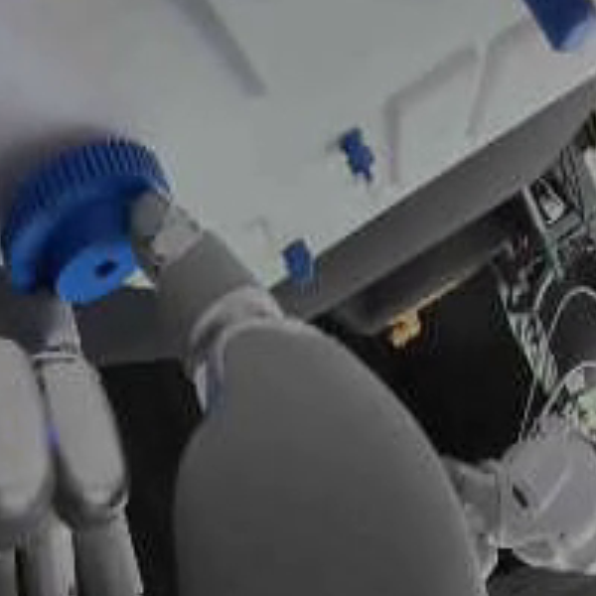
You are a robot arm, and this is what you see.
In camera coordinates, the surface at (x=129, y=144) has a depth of 124 mm.
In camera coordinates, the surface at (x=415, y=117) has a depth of 215 mm.
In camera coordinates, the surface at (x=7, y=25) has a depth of 67 mm.
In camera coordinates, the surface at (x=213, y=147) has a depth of 155 mm.
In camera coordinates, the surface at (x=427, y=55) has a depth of 176 mm.
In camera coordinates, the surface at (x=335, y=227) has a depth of 336 mm.
